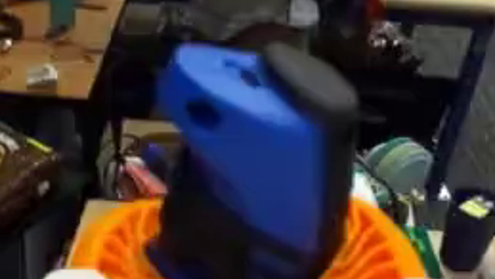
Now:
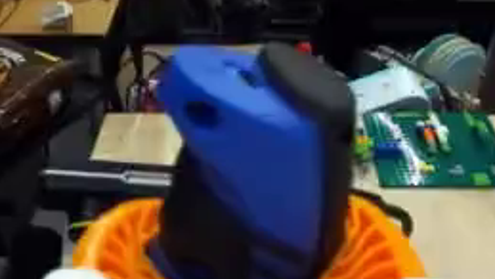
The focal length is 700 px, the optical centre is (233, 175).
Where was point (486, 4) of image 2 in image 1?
[441, 83]
